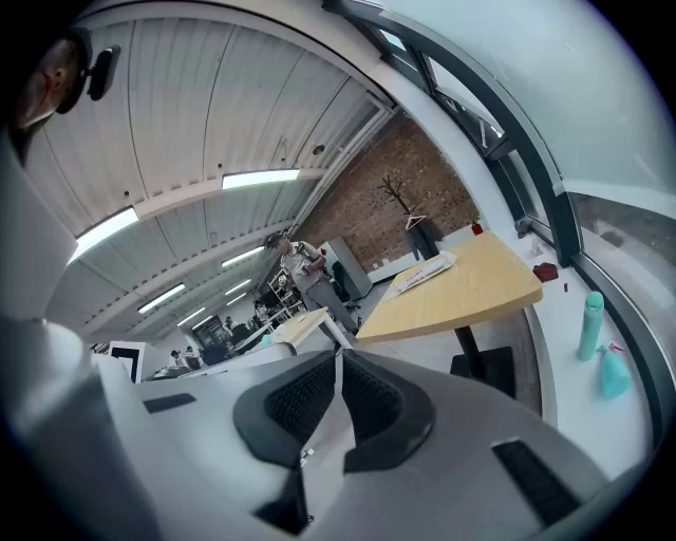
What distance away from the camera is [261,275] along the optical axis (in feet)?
16.717

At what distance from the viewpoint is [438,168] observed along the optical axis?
2054 millimetres

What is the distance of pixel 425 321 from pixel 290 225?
4.477m

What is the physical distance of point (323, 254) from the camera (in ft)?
12.053

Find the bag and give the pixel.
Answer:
(427, 273)

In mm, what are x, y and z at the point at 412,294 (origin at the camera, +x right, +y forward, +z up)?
(317, 652, -96)

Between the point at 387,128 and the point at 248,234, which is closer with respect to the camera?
the point at 387,128

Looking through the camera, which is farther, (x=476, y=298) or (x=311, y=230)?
(x=311, y=230)

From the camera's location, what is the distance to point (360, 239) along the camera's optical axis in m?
3.638

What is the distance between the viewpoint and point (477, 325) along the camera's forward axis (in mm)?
1064

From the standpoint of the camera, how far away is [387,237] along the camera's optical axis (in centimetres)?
322.3

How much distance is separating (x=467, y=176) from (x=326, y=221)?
325.9 cm

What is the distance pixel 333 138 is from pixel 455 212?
2.534 meters

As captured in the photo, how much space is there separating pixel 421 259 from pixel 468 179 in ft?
6.179

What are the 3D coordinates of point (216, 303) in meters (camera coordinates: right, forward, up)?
(-4.108, 4.481, -1.053)

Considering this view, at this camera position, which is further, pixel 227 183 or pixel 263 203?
pixel 263 203

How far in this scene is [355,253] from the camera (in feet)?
12.793

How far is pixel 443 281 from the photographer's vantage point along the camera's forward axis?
564 millimetres
